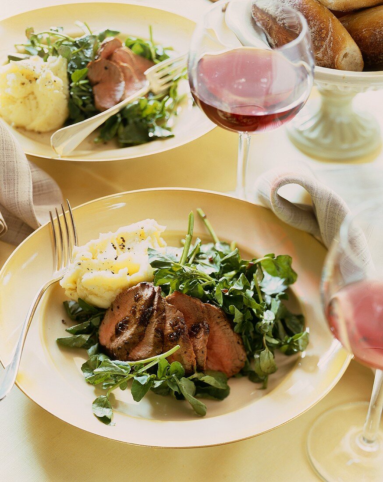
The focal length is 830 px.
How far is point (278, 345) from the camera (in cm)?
66.3
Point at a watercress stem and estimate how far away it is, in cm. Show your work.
Position in the image: (144, 369)
Edges: (106, 391), (179, 345)
Size in pixels = √((179 − 106)² + (391 − 345)²) = 86 px
Real size ≈ 6.4 cm
Distance = focal length × real size / size in pixels = 830 × 6.4 / 86 = 61.8 cm
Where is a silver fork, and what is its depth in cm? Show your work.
Position in the image: (89, 125)
Edges: (53, 149), (186, 58)
Size in pixels = √((186 − 53)² + (149 − 58)²) = 161 px
Real size ≈ 16.1 cm
Distance = focal length × real size / size in pixels = 830 × 16.1 / 161 = 83.0 cm
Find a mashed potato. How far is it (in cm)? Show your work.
Position in the image: (112, 264)
Edges: (67, 295), (164, 227)
Size in pixels = √((164 − 67)² + (295 − 227)²) = 118 px
Real size ≈ 9.7 cm
Distance = focal length × real size / size in pixels = 830 × 9.7 / 118 = 68.2 cm
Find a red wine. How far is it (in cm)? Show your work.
Position in the image: (249, 88)
Edges: (190, 85), (308, 92)
Size in pixels = √((308 − 190)² + (92 − 85)²) = 118 px
Real size ≈ 10.0 cm
Distance = focal length × real size / size in pixels = 830 × 10.0 / 118 = 70.3 cm
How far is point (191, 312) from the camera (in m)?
0.65
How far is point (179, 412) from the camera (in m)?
0.63
